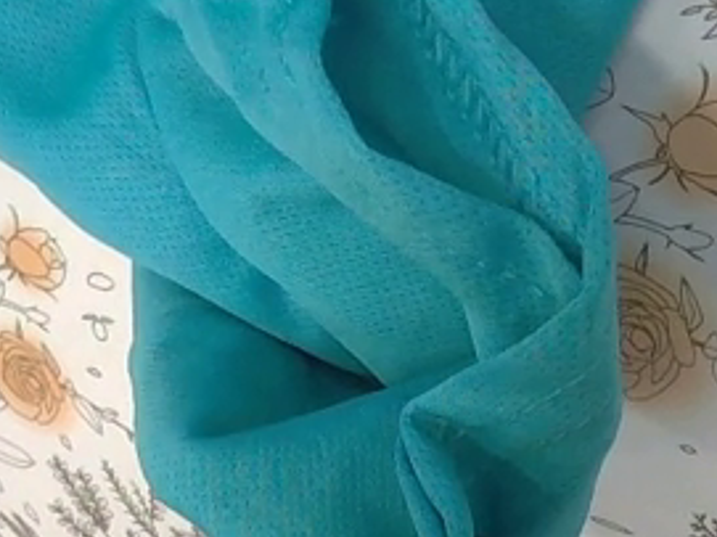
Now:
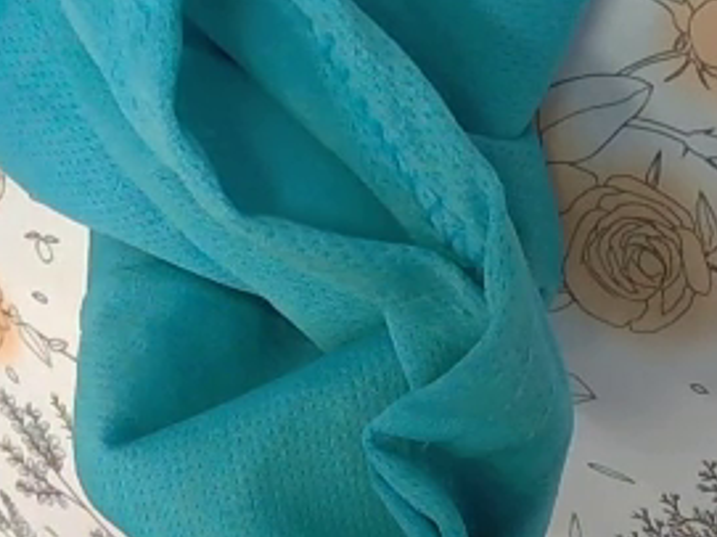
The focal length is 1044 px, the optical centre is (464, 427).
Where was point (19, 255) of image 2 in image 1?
[77, 334]
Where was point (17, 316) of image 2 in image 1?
[72, 388]
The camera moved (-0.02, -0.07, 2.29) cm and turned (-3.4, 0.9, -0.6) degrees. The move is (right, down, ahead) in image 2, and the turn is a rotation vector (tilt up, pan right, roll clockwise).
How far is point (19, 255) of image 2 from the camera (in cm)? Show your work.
Same point in image 1: (77, 334)
Lens distortion: small
Without the rotation = (77, 334) rotated by (3.4, -0.9, 0.6) degrees = (57, 266)
Parallax in x = 57 − 19 = 38 px
Pixels from centre = 57 − 464 = -407 px
Depth = (focal length × move right − pixels from centre × move ahead) ÷ parallax = (1044 × (-0.02) − (-407) × 2.29) ÷ 38 = (-20.88 − (-932.03)) ÷ 38 = 911.15 ÷ 38 = 24.0 cm
